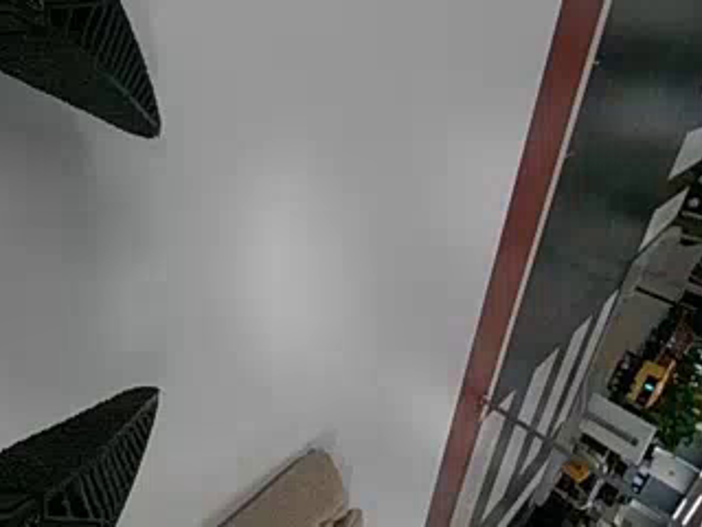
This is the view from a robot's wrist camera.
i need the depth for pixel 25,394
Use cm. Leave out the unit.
20.0
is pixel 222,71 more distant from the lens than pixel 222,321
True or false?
false
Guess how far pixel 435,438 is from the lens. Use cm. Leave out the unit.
59.6
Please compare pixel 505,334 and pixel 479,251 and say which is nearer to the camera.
pixel 479,251
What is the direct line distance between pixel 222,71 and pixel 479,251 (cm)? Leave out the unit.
33.2
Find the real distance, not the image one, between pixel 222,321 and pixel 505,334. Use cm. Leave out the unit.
328.7
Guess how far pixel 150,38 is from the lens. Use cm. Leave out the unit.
18.1
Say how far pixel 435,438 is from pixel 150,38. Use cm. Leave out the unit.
54.7
